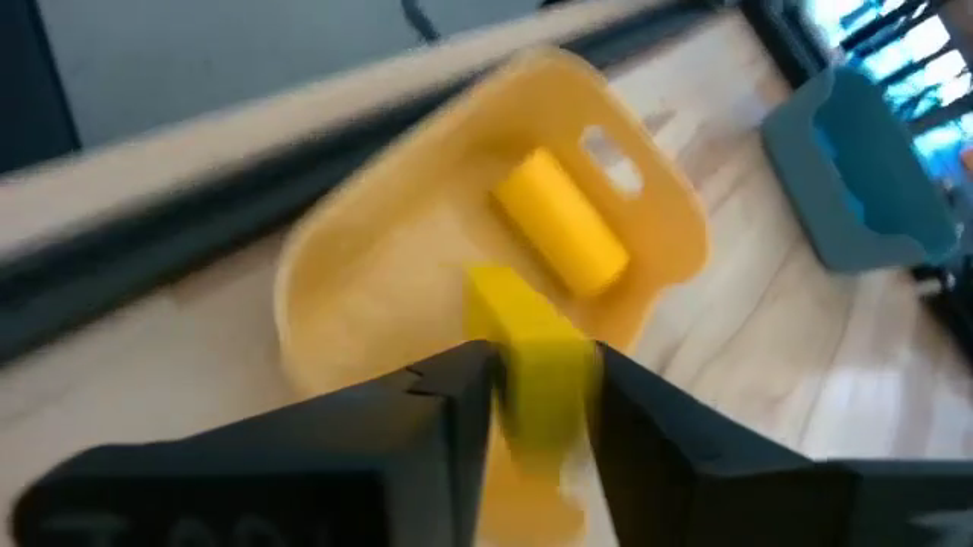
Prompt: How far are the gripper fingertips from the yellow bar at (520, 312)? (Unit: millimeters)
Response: About 12 mm

